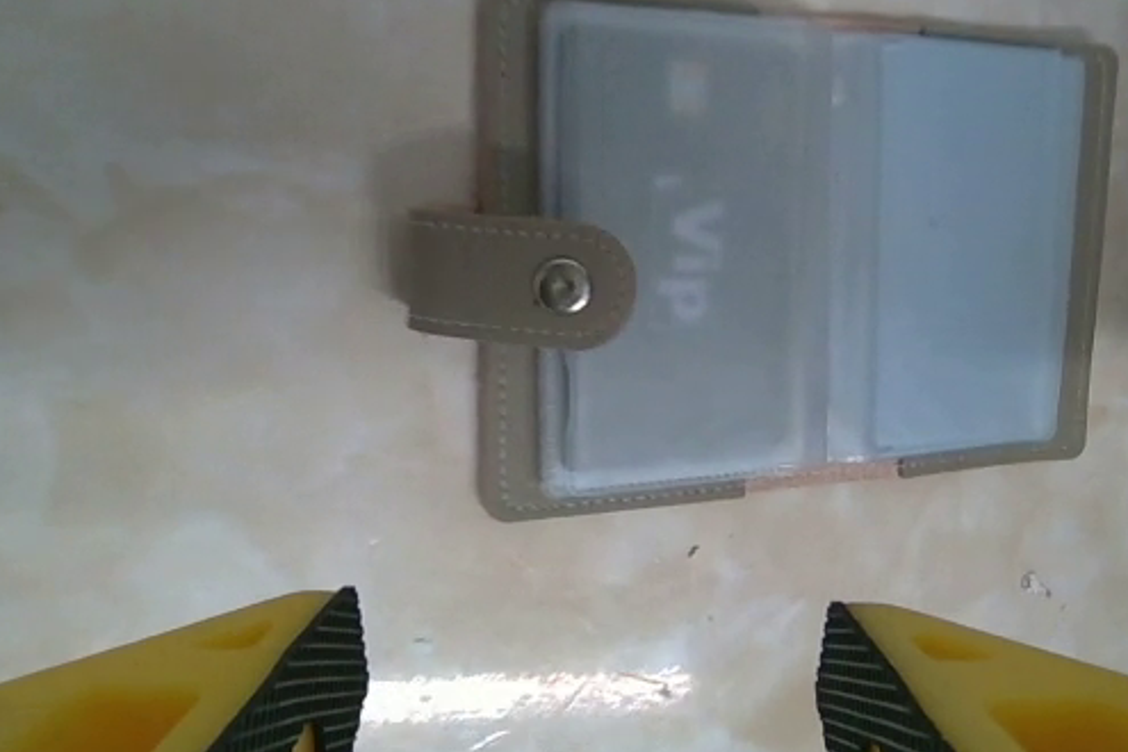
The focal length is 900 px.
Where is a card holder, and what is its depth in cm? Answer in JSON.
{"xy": [780, 244], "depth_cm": 19.2}
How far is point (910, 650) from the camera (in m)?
0.078
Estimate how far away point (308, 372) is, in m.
0.162
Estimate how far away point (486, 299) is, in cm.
15.5
